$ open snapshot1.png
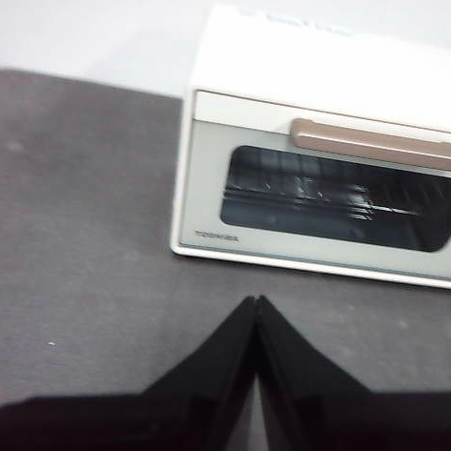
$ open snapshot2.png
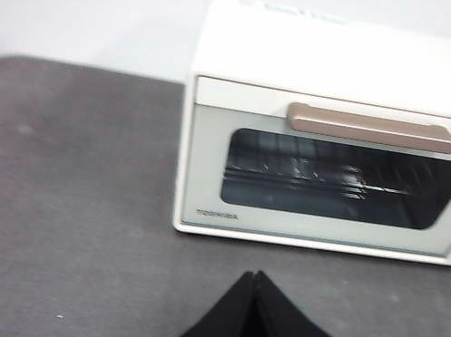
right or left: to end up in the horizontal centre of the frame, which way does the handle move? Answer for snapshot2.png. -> left
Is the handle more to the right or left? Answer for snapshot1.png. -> right
